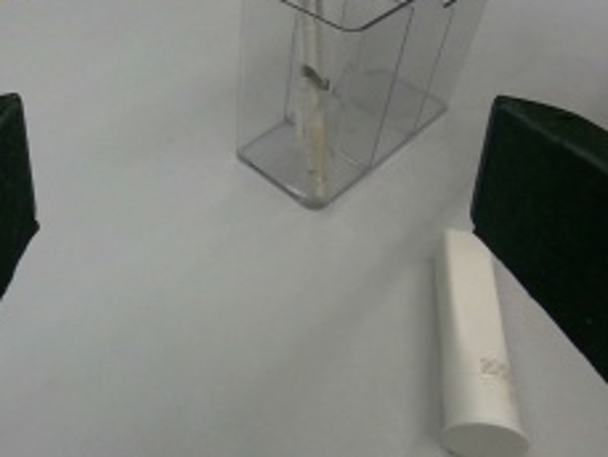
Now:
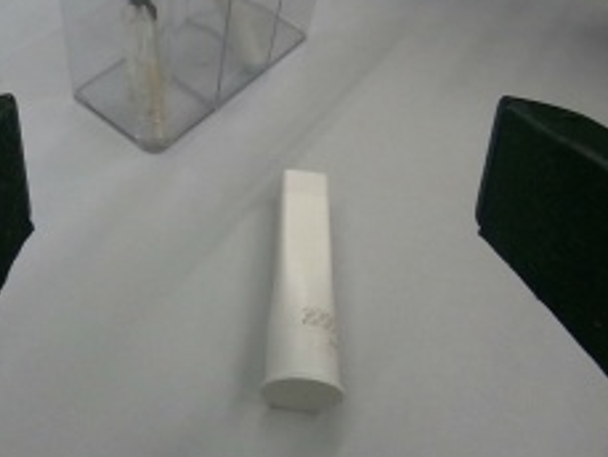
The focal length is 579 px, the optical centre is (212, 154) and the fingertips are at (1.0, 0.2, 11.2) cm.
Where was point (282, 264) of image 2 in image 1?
[453, 316]
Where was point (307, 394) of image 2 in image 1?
[490, 442]
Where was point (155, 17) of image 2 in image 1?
[325, 87]
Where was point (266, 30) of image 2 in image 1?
[417, 101]
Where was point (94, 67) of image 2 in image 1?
[255, 130]
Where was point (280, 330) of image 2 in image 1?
[457, 378]
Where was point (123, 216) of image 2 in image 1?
[288, 265]
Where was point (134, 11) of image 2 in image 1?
[306, 82]
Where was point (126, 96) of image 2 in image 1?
[290, 157]
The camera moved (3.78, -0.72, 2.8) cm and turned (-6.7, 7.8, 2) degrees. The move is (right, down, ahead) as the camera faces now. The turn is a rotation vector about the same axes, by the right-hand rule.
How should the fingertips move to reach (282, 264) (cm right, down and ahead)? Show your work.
In image 1: (453, 316)
Lens distortion: small
Without the rotation = (453, 316) rotated by (6.7, -7.8, -2) degrees = (364, 233)
Parallax in x = 364 − 282 = 82 px
Pixels from centre = 364 − 212 = 152 px
Depth = (focal length × move right − pixels from centre × move ahead) / parallax = (579 × 3.78 − 152 × 2.8) / 82 = (2188.62 − 425.6) / 82 = 1763.02 / 82 = 21.5 cm
Right of the camera = (x − centre x) × depth / focal length = (282 − 212) × 21.5 / 579 = 2.6 cm
Down from the camera = (y − centre y) × depth / focal length = (264 − 154) × 21.5 / 579 = 4.1 cm
From the fingertips = (right, down, depth) − fingertips = (2.6, 4.1, 21.5) − (1.0, 0.2, 11.2) = (1.6, 3.9, 10.3) cm
Between the fingers? no
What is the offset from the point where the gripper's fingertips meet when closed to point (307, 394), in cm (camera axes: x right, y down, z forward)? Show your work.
In image 1: (490, 442)
Lens distortion: small
Without the rotation = (490, 442) rotated by (6.7, -7.8, -2) degrees = (396, 342)
Parallax in x = 396 − 307 = 89 px
Pixels from centre = 396 − 212 = 184 px
Depth = (focal length × move right − pixels from centre × move ahead) / parallax = (579 × 3.78 − 184 × 2.8) / 89 = (2188.62 − 515.2) / 89 = 1673.42 / 89 = 18.8 cm
Right of the camera = (x − centre x) × depth / focal length = (307 − 212) × 18.8 / 579 = 3.1 cm
Down from the camera = (y − centre y) × depth / focal length = (394 − 154) × 18.8 / 579 = 7.8 cm
From the fingertips = (right, down, depth) − fingertips = (3.1, 7.8, 18.8) − (1.0, 0.2, 11.2) = (2.1, 7.6, 7.6) cm
Between the fingers? no
